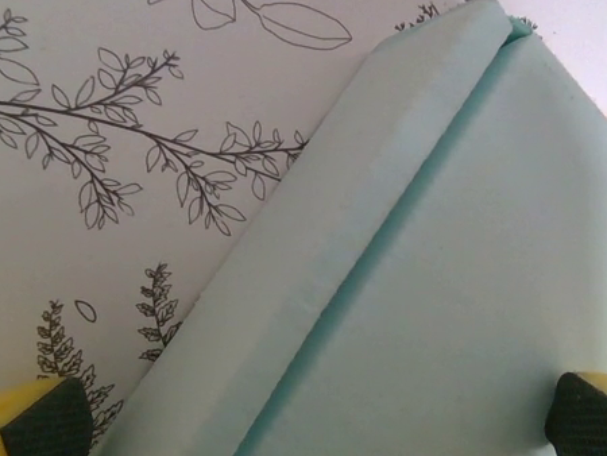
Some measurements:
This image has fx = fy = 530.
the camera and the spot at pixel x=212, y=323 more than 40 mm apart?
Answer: Yes
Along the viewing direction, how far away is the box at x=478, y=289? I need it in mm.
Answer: About 83 mm
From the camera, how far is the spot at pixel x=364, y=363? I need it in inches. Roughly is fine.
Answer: About 3 in
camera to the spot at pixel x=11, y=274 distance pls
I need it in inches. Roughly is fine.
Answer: About 4 in
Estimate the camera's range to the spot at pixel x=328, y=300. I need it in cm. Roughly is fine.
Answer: About 7 cm
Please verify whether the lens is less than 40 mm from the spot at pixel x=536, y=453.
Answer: No
